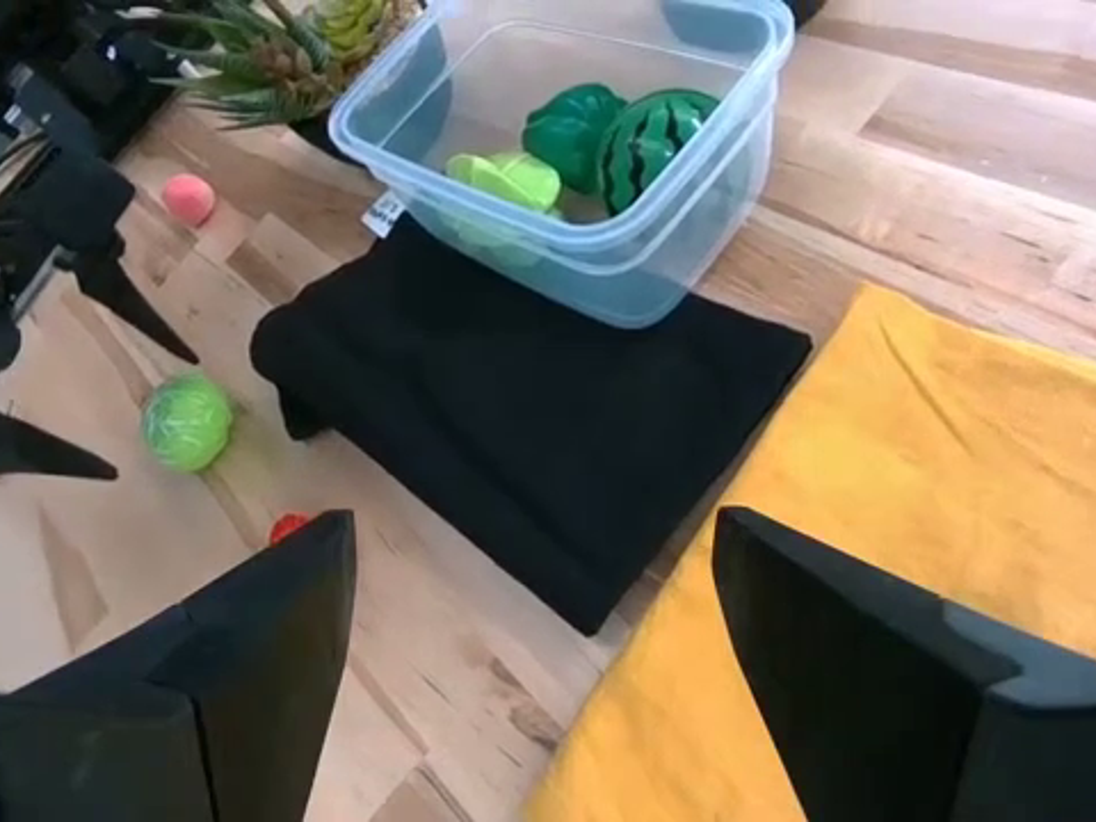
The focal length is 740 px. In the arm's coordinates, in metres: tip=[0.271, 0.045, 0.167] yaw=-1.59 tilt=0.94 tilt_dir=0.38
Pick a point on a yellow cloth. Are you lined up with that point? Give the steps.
Yellow cloth: pixel (969, 455)
Going straight down, the gripper lands at: (756, 685)
Offset right in the picture ~ 0.081 m
Offset up in the picture ~ 0.066 m
Picture right, in the arm's axes = (cos(yaw), sin(yaw)) = (cos(-1.59), sin(-1.59)) = (-0.019, -1.000)
Picture up, in the arm's axes = (-sin(yaw), cos(yaw)) = (1.000, -0.019)
Move = offset right * picture right + offset up * picture up = 0.081 * (-0.019, -1.000) + 0.066 * (1.000, -0.019) = (0.064, -0.082) m
New position = tip + move = (0.271, 0.045) + (0.064, -0.082) = (0.335, -0.037) m
Length of the move = sqrt(0.064**2 + (-0.082)**2) = 0.104 m
Lined up (within 0.02 m)? 0.104 >= 0.02, so no
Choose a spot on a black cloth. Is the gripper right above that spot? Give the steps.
Black cloth: pixel (558, 423)
Going straight down, the gripper lands at: (756, 685)
Offset right in the picture ~ -0.059 m
Offset up in the picture ~ 0.107 m
Picture right, in the arm's axes = (cos(yaw), sin(yaw)) = (cos(-1.59), sin(-1.59)) = (-0.019, -1.000)
Picture up, in the arm's axes = (-sin(yaw), cos(yaw)) = (1.000, -0.019)
Move = offset right * picture right + offset up * picture up = -0.059 * (-0.019, -1.000) + 0.107 * (1.000, -0.019) = (0.108, 0.057) m
New position = tip + move = (0.271, 0.045) + (0.108, 0.057) = (0.379, 0.102) m
Length of the move = sqrt(0.108**2 + 0.057**2) = 0.122 m
Lined up (within 0.02 m)? 0.122 >= 0.02, so no
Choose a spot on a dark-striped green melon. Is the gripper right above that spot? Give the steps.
Dark-striped green melon: pixel (654, 126)
Going straight down, the gripper lands at: (756, 685)
Offset right in the picture ~ 0.007 m, ignoring height (the point only appears left of the landing spot because of the viewpoint)
Offset up in the picture ~ 0.198 m
Picture right, in the arm's axes = (cos(yaw), sin(yaw)) = (cos(-1.59), sin(-1.59)) = (-0.019, -1.000)
Picture up, in the arm's axes = (-sin(yaw), cos(yaw)) = (1.000, -0.019)
Move = offset right * picture right + offset up * picture up = 0.007 * (-0.019, -1.000) + 0.198 * (1.000, -0.019) = (0.198, -0.011) m
New position = tip + move = (0.271, 0.045) + (0.198, -0.011) = (0.469, 0.034) m
Length of the move = sqrt(0.198**2 + (-0.011)**2) = 0.198 m
Lined up (within 0.02 m)? 0.198 >= 0.02, so no
